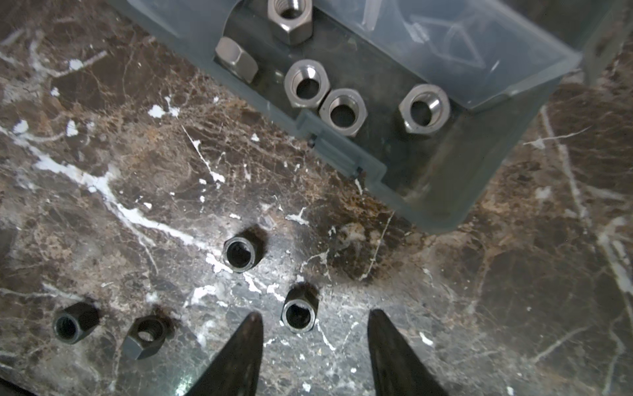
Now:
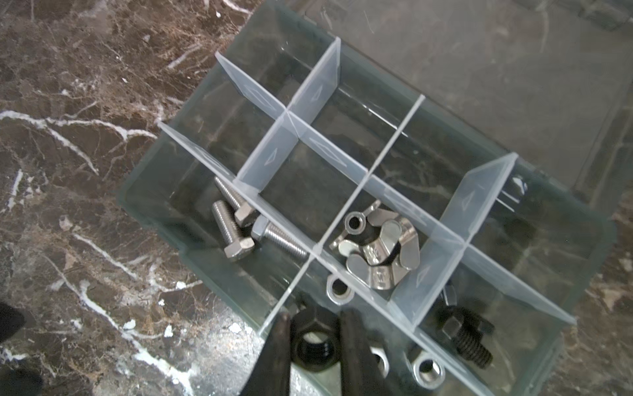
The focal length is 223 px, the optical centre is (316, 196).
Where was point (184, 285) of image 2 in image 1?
[79, 64]
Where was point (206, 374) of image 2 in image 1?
[129, 175]
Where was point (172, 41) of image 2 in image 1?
out of view
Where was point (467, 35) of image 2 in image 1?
out of view
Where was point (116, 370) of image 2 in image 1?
[17, 186]
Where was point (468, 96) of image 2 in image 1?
out of view
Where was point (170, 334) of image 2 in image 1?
[74, 132]
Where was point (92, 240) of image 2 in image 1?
out of view
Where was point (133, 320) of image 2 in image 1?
[22, 121]
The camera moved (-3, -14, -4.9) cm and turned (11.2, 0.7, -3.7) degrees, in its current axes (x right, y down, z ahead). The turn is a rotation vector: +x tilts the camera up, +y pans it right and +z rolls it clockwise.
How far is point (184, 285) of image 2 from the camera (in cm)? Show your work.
Match in image 1: (79, 64)
Lens distortion: small, but non-square pixels can throw off triangulation
Estimated depth ≈ 20.8 cm
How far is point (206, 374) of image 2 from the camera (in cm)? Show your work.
Match in image 1: (129, 175)
Lens distortion: small, but non-square pixels can throw off triangulation
Estimated depth ≈ 19.7 cm
